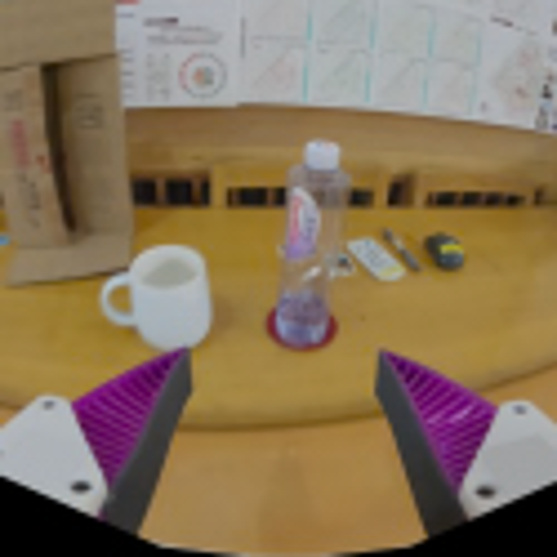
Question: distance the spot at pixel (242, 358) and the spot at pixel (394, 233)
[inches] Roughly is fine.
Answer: The spot at pixel (242, 358) and the spot at pixel (394, 233) sit about 15 inches from each other.

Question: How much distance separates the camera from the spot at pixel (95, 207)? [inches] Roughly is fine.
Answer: The spot at pixel (95, 207) has a depth from the camera of 23 inches.

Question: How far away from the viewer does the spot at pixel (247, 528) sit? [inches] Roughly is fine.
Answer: The distance from the camera to the spot at pixel (247, 528) is 13 inches.

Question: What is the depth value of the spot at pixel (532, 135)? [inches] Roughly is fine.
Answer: Relative to the camera, the spot at pixel (532, 135) sits at a depth of 30 inches.

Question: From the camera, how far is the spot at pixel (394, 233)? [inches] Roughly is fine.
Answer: The estimated depth of the spot at pixel (394, 233) from the camera is 27 inches.

